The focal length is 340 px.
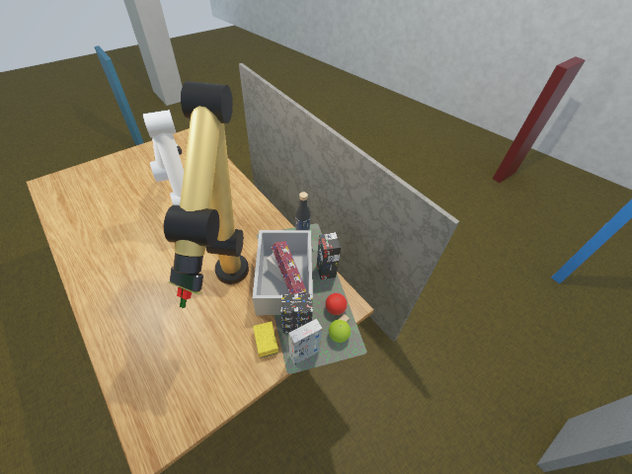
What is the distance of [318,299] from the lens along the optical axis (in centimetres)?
126.6

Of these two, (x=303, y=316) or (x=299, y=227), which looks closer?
(x=303, y=316)

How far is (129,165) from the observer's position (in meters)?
1.72

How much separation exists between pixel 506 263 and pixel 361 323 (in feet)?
3.73

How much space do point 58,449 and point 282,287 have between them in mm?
1302

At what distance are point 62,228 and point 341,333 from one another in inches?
48.99

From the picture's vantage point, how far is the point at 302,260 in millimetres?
1378

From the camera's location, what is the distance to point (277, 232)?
131.3 centimetres

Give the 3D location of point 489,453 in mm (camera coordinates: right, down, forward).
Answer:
(812, 1016, 1590)

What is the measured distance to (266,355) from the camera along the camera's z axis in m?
1.12

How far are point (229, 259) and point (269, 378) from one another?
1.398 ft

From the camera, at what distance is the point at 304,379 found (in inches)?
69.66

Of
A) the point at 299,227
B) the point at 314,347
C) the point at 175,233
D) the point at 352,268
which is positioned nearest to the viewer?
the point at 175,233

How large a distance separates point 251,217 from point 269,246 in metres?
0.22

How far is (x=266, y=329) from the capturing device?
113.9 centimetres

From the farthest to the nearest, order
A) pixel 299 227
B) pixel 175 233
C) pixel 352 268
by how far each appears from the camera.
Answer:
pixel 352 268 > pixel 299 227 > pixel 175 233

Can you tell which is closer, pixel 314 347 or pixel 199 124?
pixel 199 124

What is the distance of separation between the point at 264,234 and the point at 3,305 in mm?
1774

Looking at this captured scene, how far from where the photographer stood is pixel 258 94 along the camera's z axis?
1.88 m

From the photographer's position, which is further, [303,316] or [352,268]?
[352,268]

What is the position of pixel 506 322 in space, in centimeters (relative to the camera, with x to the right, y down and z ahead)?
(114.1, 51.3, 203.7)

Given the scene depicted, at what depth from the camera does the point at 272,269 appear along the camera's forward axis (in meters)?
1.30

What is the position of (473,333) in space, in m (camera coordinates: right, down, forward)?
(0.920, 0.562, 1.982)
